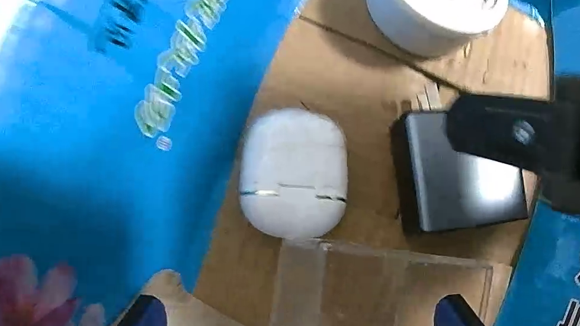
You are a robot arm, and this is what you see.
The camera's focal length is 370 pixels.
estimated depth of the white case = 14.0 cm
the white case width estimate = 4.3 cm
